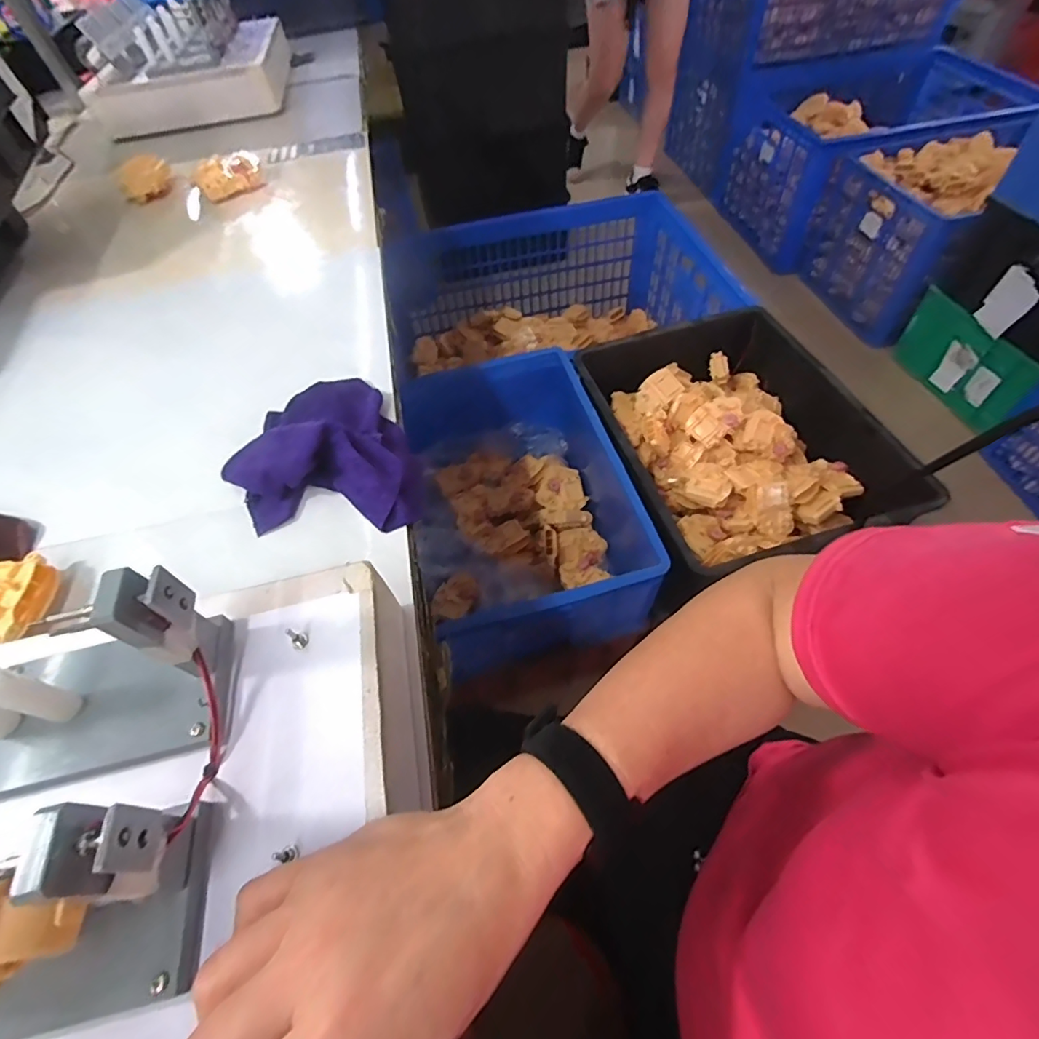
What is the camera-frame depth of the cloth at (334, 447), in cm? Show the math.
Edges: (221, 471), (421, 471)
True size parallel to the image plane ≈ 17.2 cm
Size in pixels = 421 − 221 = 200 px
Focal length ≈ 500 px
Depth = focal length × true size ÷ size in pixels = 500 × 17.2 ÷ 200 = 43.0 cm
